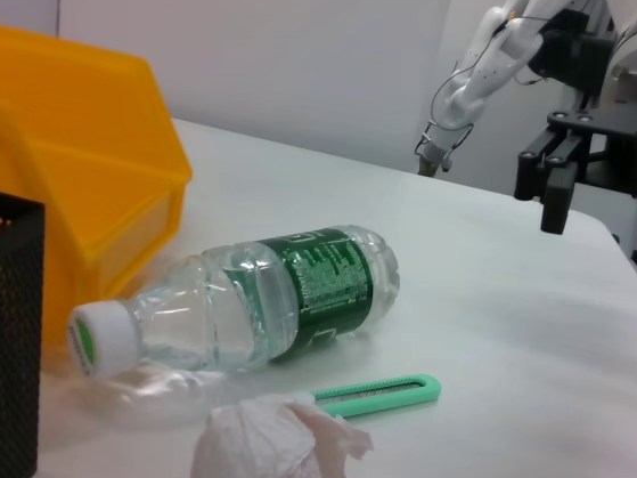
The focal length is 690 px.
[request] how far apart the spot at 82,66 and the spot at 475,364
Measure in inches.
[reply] 11.1 in.
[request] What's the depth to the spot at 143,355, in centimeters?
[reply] 29.2 cm.
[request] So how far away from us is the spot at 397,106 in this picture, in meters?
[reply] 0.753 m.
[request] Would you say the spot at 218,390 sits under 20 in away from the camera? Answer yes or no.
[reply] Yes.
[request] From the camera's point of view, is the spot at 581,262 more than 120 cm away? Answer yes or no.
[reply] No.
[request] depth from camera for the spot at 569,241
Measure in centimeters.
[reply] 62.5 cm.
